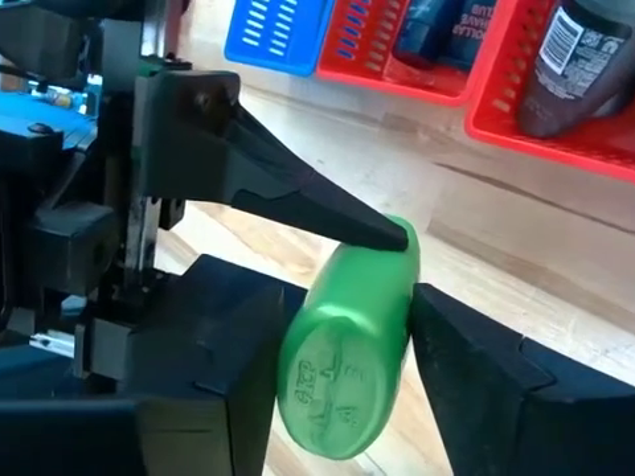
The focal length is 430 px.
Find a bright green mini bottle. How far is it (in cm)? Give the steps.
Pixel: (344, 345)
Edge pixels: (293, 324), (405, 346)
Span in pixels = sqrt((405 - 293)^2 + (346 - 324)^2) = 114 px
Actual span: about 2.5 cm
Depth = focal length * actual span / span in pixels = 430 * 2.5 / 114 = 9.4 cm
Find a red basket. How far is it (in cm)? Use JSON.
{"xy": [614, 147], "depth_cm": 20.8}
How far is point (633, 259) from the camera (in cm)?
20.6
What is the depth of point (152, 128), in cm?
10.7
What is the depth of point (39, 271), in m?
0.11
